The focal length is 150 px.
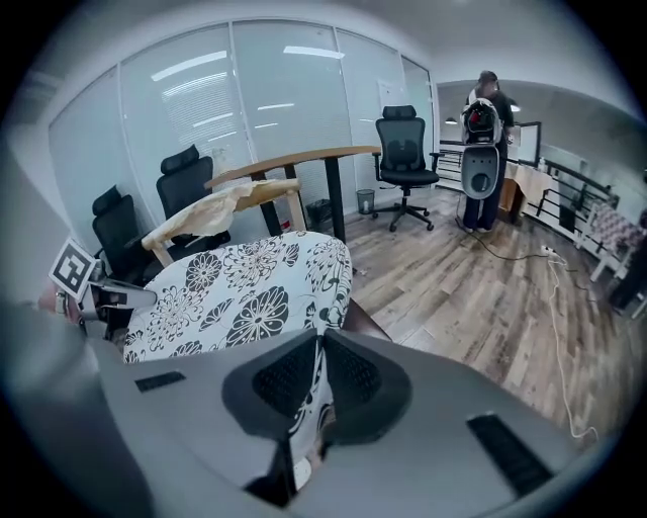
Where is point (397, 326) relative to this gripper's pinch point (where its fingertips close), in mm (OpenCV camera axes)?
(358, 299, 552)

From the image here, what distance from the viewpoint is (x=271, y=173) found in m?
1.270

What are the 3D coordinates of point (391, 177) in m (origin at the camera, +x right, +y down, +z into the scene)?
(0.556, -0.645, 1.143)

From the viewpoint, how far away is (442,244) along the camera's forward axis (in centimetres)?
110.5

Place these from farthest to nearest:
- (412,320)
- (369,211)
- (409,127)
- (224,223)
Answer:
(369,211)
(409,127)
(412,320)
(224,223)

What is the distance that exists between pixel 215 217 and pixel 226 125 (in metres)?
1.294

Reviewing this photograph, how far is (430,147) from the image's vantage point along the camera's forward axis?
6.890 feet

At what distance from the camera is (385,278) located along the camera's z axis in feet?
3.032

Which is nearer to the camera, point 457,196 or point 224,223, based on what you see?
point 224,223

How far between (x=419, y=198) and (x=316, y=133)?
1.772 meters

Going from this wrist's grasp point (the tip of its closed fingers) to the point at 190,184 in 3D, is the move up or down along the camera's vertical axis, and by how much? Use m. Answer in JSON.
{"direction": "up", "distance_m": 0.567}

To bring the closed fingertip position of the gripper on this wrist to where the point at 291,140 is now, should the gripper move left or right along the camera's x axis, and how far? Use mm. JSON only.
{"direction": "left", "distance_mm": 315}

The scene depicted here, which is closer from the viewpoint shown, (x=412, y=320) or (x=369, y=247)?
(x=412, y=320)

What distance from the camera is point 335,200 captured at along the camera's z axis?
2.833ft

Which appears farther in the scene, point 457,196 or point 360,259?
point 457,196

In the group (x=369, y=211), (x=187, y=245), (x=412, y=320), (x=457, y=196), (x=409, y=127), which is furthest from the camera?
(x=457, y=196)

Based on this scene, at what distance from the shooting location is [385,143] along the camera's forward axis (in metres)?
1.307

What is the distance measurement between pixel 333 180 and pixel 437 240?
1.051 metres

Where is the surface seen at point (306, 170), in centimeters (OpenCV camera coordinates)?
(-19.2, -85.0, 142.4)

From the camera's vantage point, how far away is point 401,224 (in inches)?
58.09

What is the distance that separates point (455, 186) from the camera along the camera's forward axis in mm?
2301

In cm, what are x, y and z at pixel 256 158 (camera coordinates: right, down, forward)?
(-62.4, -86.1, 116.4)

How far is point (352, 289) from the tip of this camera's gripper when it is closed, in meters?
0.826

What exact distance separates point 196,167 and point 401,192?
8.544 feet

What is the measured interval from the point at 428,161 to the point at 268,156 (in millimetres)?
2752

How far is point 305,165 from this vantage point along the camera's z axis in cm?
139.6

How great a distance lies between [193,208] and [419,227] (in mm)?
1678
